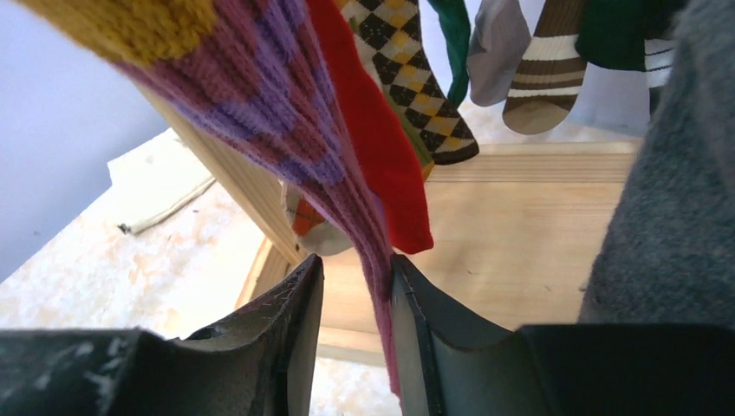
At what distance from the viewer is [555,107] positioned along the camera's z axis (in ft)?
1.27

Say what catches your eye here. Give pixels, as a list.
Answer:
- red sock [373, 147]
- purple striped sock [295, 113]

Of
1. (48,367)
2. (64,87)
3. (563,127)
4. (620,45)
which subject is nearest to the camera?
(48,367)

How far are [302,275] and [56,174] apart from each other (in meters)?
0.70

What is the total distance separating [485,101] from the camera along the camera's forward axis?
0.37 meters

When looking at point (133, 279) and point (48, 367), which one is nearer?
point (48, 367)

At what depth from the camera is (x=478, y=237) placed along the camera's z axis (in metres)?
0.40

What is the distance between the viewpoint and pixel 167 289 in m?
0.47

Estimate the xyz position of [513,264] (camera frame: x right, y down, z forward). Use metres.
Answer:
(0.146, 0.054, 0.375)

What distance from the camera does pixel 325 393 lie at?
353 mm

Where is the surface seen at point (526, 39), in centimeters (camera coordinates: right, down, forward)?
(14.5, -15.6, 33.9)

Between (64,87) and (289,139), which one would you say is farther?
(64,87)

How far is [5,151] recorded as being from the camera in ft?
1.81

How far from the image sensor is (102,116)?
635mm

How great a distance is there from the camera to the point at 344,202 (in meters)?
0.11

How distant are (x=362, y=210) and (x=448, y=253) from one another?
0.30 meters

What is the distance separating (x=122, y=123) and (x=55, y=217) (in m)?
0.20

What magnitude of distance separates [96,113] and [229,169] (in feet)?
1.63
